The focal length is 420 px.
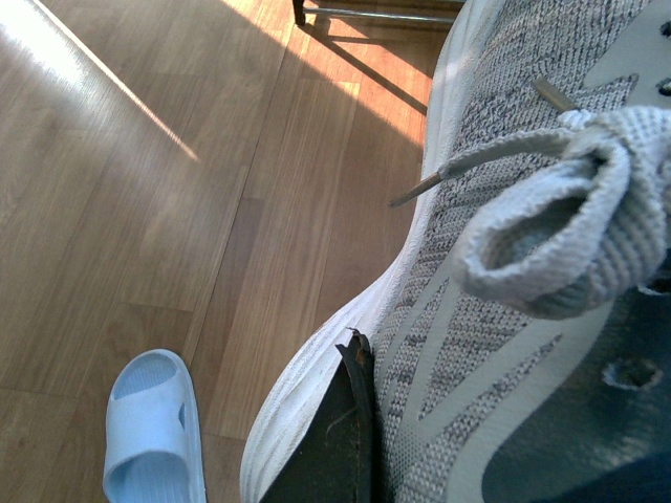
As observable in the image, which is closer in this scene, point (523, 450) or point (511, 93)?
point (523, 450)

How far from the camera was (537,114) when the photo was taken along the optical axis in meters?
0.086

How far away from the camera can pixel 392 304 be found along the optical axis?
9.5 centimetres

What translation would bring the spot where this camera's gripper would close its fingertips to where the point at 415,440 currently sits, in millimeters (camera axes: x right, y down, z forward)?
(4, 8, -36)

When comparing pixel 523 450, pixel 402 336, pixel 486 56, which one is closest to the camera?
pixel 523 450

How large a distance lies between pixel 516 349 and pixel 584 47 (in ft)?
0.217

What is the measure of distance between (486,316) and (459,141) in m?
0.049

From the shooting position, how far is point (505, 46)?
0.335ft

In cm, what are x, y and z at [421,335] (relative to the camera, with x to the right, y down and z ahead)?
(1.6, 1.5, 7.9)

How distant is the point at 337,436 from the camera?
65 millimetres

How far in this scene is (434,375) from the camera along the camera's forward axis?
72 millimetres

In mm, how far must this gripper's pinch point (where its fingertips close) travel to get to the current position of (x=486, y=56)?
80

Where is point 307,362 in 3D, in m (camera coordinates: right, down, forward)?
(-0.008, 0.031, 0.125)

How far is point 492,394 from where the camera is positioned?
0.064 metres

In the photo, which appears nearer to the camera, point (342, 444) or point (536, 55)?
point (342, 444)

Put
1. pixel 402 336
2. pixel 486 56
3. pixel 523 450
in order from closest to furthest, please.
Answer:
pixel 523 450 → pixel 402 336 → pixel 486 56

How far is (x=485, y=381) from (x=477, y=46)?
4.14 inches

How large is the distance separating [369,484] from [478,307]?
3.4 cm

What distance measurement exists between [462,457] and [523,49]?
0.090 m

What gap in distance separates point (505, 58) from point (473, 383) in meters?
0.079

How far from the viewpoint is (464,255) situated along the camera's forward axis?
0.060 meters

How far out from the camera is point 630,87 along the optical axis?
76 mm

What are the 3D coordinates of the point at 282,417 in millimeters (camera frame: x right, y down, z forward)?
(-15, 45, 116)

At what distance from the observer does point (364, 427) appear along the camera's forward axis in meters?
0.067
